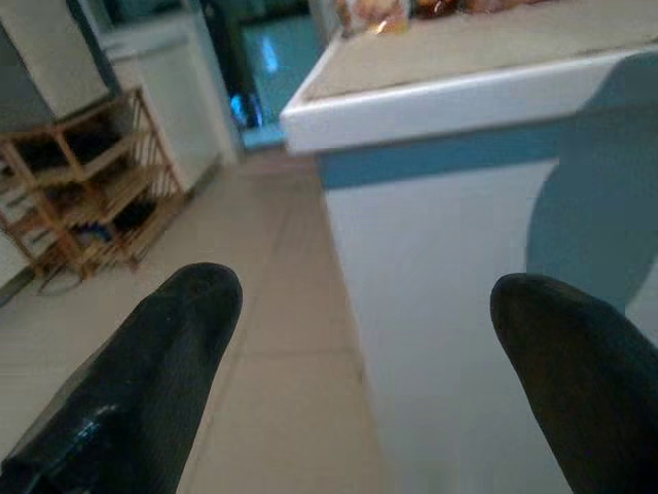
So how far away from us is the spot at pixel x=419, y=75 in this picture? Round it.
approx. 31 cm

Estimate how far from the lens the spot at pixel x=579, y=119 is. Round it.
approx. 29 cm

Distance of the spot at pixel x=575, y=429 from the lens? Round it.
approx. 7 cm

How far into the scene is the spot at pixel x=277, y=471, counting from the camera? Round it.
approx. 84 cm

